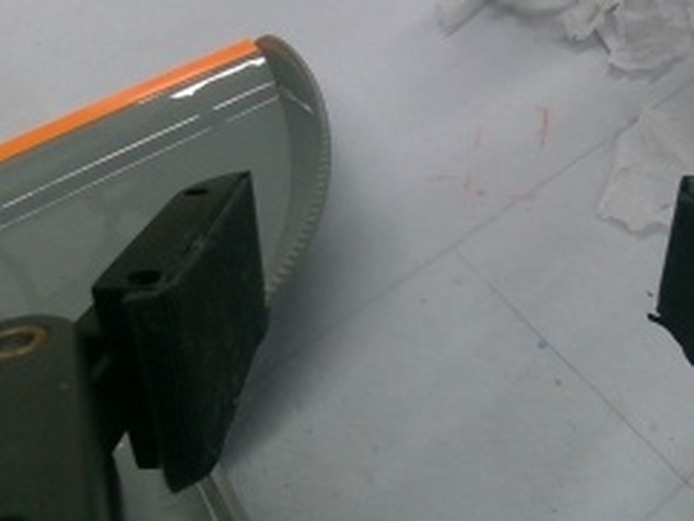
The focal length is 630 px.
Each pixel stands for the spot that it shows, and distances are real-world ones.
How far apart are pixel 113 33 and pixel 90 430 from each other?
0.26 m

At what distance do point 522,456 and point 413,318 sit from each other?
5.0 cm

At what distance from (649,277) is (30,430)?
0.16 meters

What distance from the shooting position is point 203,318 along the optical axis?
0.09 meters

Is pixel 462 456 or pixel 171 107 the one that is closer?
pixel 462 456

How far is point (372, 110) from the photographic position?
0.766 feet

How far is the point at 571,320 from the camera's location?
0.17 metres

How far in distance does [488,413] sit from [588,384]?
0.03 m

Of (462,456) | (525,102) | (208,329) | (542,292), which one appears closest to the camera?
(208,329)

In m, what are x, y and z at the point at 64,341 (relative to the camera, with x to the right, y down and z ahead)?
(-0.034, 0.010, 0.080)

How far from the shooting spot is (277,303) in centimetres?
19.3

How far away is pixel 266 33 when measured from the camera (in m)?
0.27

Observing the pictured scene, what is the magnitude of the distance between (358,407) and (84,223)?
11.8 centimetres

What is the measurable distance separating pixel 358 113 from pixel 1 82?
0.498 ft

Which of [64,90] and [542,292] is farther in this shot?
[64,90]

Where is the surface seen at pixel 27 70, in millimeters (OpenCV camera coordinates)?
(-131, -78, 278)

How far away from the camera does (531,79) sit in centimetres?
23.0

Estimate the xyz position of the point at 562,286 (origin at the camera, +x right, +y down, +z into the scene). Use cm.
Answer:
(6.4, 0.8, 17.9)

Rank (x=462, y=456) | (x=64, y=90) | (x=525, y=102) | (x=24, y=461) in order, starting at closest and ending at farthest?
(x=24, y=461) < (x=462, y=456) < (x=525, y=102) < (x=64, y=90)

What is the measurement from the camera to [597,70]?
0.23 metres

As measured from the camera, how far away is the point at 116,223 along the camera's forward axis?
0.727ft

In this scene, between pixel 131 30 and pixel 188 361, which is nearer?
pixel 188 361

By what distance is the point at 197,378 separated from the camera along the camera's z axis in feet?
0.28
